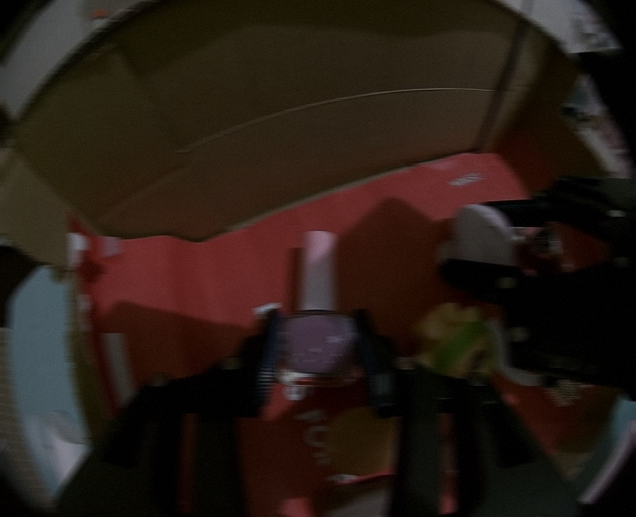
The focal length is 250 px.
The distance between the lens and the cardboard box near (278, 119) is 98 mm.
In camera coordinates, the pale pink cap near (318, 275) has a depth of 119 mm.
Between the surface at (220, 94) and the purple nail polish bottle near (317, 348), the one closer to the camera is the surface at (220, 94).
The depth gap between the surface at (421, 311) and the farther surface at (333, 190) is 32 mm.
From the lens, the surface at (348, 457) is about 80 mm away.
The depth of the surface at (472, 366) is 78 mm.
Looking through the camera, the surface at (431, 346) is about 89 mm away.
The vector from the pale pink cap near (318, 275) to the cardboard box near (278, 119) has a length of 76 mm.
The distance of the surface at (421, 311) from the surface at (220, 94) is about 142 mm.
